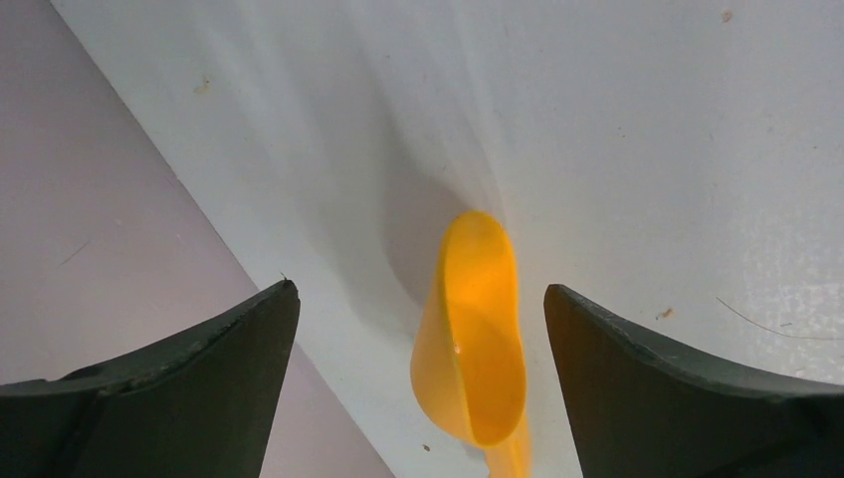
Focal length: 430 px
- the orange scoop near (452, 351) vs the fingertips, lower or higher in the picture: lower
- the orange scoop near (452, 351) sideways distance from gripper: 1.3cm to the right
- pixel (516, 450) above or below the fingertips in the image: below
